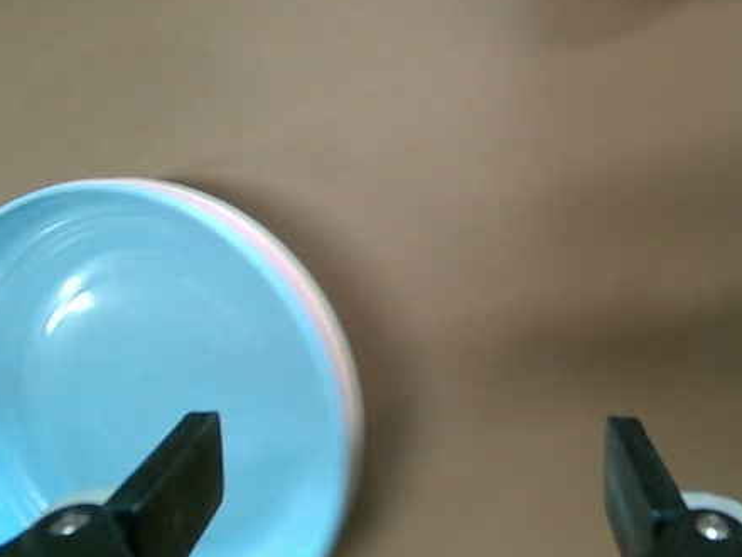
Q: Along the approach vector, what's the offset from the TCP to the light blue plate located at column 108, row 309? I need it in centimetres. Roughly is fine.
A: About 13 centimetres along the axis.
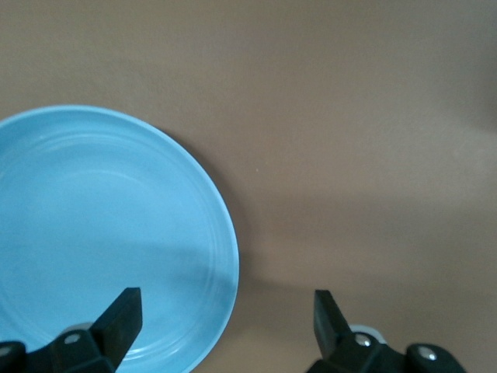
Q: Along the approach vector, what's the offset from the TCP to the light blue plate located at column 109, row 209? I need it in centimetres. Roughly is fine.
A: About 5 centimetres along the axis.
